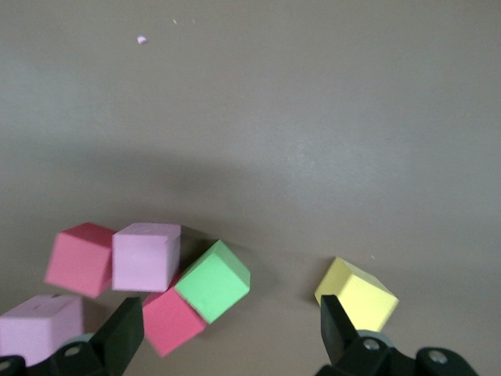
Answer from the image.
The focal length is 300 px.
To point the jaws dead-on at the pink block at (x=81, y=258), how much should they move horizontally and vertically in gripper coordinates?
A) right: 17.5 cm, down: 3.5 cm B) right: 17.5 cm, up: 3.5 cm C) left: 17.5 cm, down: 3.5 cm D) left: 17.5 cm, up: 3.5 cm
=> C
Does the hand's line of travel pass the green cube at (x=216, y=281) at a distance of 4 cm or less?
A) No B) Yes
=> A
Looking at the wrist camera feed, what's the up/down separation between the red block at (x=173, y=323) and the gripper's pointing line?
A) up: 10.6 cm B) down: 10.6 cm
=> B
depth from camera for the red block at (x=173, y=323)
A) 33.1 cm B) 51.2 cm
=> A
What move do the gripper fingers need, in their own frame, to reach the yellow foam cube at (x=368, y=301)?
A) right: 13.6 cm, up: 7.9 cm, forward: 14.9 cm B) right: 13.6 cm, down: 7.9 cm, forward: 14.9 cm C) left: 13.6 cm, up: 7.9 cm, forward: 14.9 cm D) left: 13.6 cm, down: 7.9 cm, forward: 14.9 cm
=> B
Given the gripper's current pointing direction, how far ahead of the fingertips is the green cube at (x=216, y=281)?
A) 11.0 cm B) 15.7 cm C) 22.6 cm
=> B
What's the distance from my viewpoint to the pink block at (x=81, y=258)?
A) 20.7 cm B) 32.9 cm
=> B
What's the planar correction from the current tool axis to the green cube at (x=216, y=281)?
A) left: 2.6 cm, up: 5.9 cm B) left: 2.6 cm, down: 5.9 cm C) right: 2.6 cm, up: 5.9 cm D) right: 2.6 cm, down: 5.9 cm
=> B
